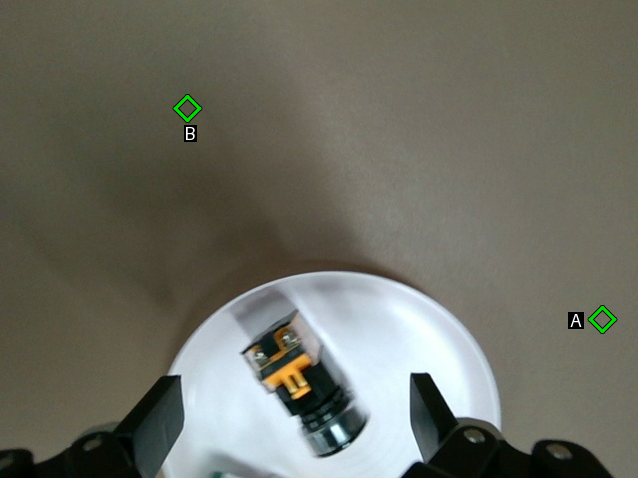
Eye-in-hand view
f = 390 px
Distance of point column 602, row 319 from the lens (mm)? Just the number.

222

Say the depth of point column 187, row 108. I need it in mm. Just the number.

199

